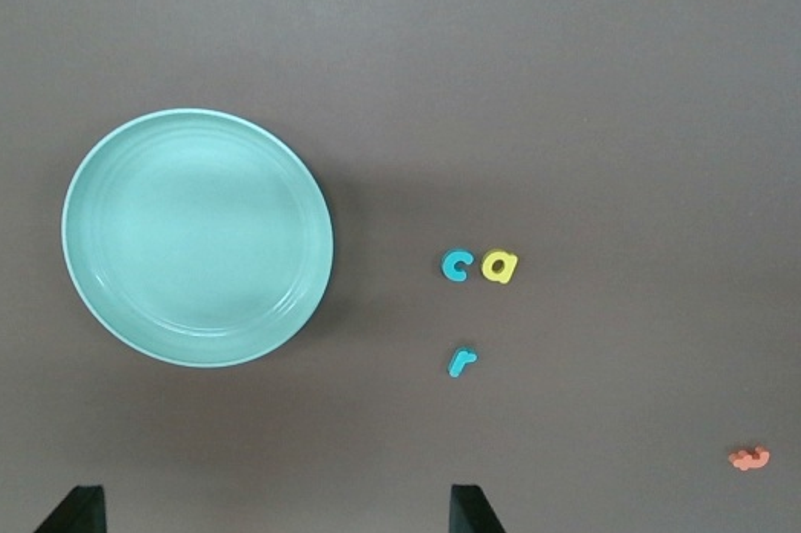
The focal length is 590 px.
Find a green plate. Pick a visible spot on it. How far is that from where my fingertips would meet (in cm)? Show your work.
Where the fingertips would meet: at (279, 499), depth: about 16.4 cm
Green plate: at (197, 229), depth: about 45.1 cm
Forward = object depth - fingertip depth = 45.1 - 16.4 = 28.7 cm
Right of the fingertips: about -8.0 cm
Down from the fingertips: about -9.7 cm
Total distance = sqrt(forward^2 + right^2 + down^2) = sqrt(28.7^2 + (-8.0)^2 + (-9.7)^2) = 31.3 cm
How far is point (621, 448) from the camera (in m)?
0.526
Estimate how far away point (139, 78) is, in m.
0.417
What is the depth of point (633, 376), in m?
0.501
